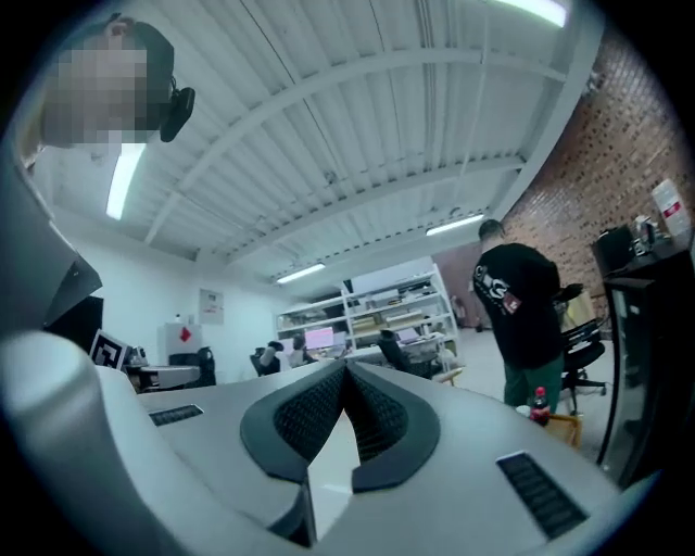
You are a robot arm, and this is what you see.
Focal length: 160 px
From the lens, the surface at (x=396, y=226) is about 408.5 cm away.
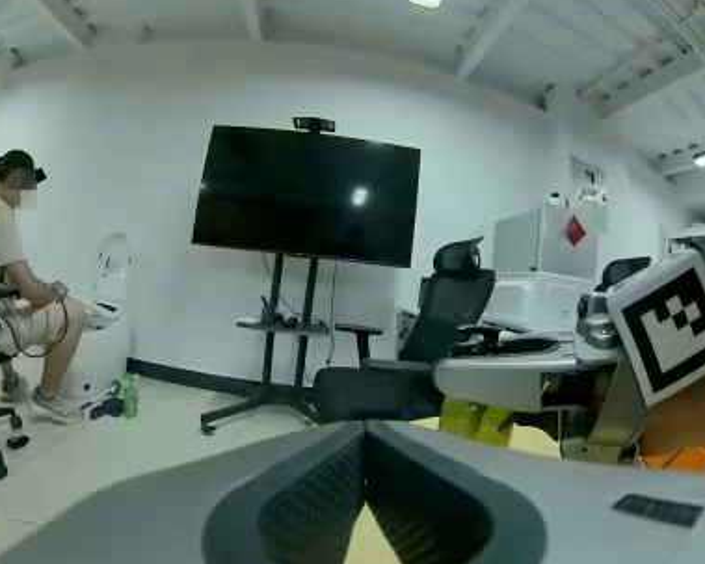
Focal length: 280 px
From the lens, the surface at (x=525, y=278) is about 133.5 cm away.
